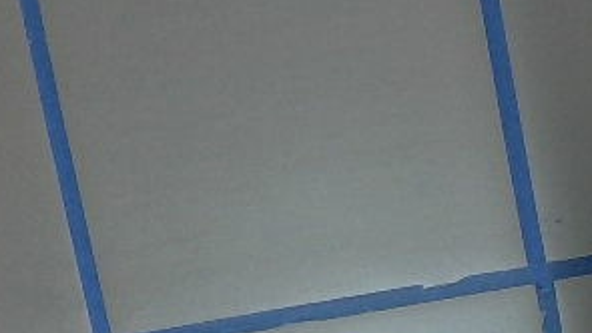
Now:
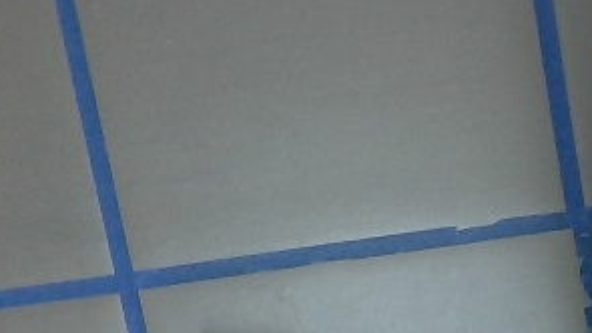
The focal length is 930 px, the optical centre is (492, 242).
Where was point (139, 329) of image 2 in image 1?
out of view
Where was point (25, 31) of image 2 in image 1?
[5, 108]
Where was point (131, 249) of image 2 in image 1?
[110, 316]
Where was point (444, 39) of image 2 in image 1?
[405, 105]
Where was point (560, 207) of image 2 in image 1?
[522, 263]
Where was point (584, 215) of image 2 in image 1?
[546, 270]
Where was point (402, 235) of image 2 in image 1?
[370, 295]
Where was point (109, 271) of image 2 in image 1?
out of view
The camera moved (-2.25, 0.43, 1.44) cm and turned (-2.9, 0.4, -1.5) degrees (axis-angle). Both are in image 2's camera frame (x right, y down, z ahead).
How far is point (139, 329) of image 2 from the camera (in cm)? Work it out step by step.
Same point in image 1: out of view, so can't triangulate
Depth ≈ 49.2 cm
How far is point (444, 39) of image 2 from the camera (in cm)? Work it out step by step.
Same point in image 1: (405, 105)
Lens distortion: small
Corrected for the turn = (405, 105) rotated by (2.9, -0.4, 1.5) degrees = (402, 54)
Parallax in x = 402 − 444 = -42 px
Pixels from centre = 402 − 492 = -90 px
Depth = (focal length × move right − pixels from centre × move ahead) ÷ parallax = (930 × (-2.25) − (-90) × 1.44) ÷ (-42) = (-2092.5 − (-129.6)) ÷ (-42) = -1962.9 ÷ (-42) = 46.7 cm
